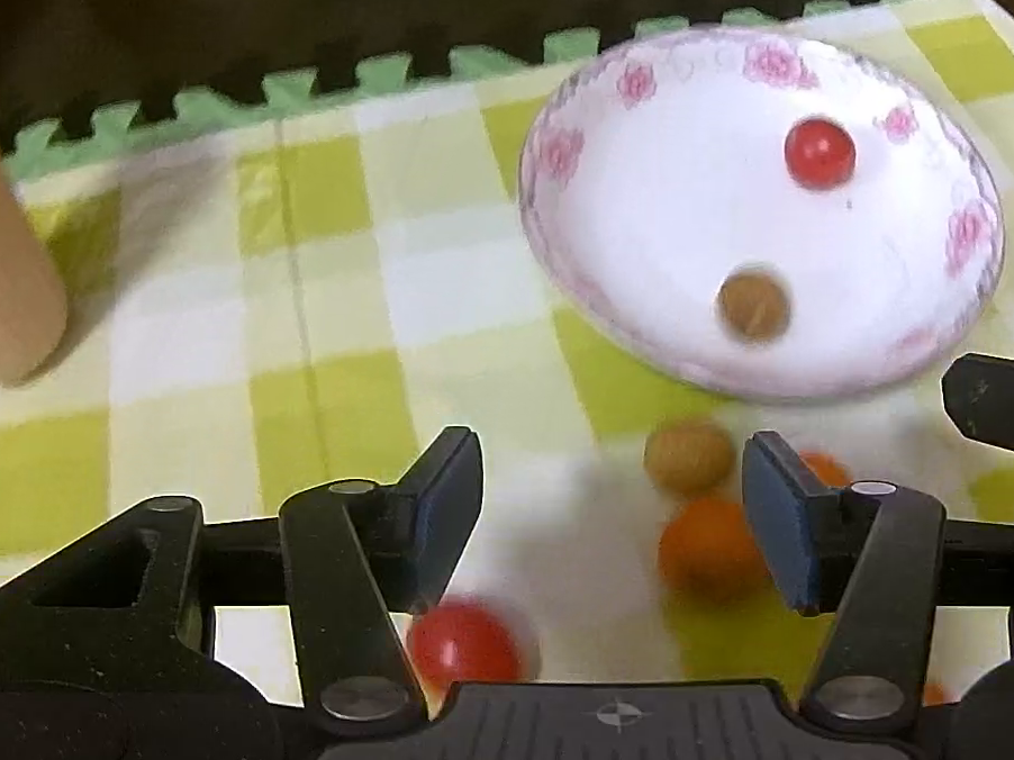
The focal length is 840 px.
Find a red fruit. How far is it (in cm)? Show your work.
Pixel: (822, 153)
Edges: (820, 118), (820, 189)
Size in pixels = 189 - 118 = 71 px
Physical size ≈ 2.9 cm
Distance from the camera = focal length · physical size / size in pixels = 840 · 2.9 / 71 = 34.3 cm
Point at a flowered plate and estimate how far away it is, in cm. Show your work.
Pixel: (653, 179)
Edges: (528, 136), (991, 290)
Size in pixels = √((991 - 528)² + (290 - 136)²) = 488 px
Physical size ≈ 18.2 cm
Distance from the camera = focal length · physical size / size in pixels = 840 · 18.2 / 488 = 31.3 cm
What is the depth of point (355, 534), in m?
0.094
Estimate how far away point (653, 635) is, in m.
0.233
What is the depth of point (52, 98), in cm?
34.7
